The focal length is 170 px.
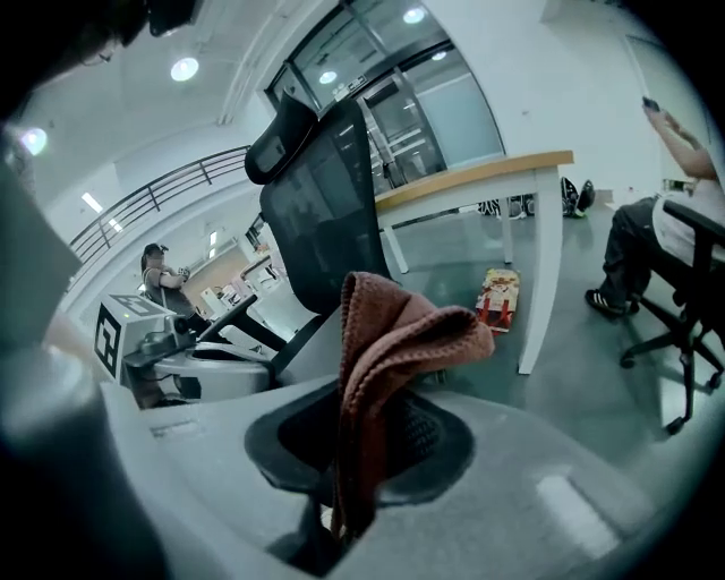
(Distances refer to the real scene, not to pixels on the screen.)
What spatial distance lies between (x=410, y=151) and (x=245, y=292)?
9.722 ft

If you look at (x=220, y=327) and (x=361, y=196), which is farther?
(x=220, y=327)

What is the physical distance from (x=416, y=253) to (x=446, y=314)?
191.7 cm

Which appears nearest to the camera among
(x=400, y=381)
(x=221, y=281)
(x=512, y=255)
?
(x=400, y=381)

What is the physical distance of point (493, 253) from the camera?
1.222 meters

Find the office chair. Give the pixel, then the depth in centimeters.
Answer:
(322, 215), 41.9 centimeters

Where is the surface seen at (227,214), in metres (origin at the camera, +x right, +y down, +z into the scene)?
(-3.739, -2.131, 3.722)

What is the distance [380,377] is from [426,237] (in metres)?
2.349

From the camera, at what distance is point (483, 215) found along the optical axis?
1.923 m

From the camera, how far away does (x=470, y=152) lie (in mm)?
1761

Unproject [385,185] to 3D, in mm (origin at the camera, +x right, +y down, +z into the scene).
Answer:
(382, -1899, 2735)

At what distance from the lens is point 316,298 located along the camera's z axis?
1.955 ft

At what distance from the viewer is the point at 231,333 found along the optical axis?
270.9cm

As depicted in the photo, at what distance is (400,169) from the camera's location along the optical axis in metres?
2.431

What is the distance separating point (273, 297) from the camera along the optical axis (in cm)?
317.8

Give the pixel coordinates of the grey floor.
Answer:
(588, 385)

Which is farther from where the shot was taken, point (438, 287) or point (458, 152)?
point (458, 152)

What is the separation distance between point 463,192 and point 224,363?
1.393 ft

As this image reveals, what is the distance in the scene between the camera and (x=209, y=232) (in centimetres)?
374.6
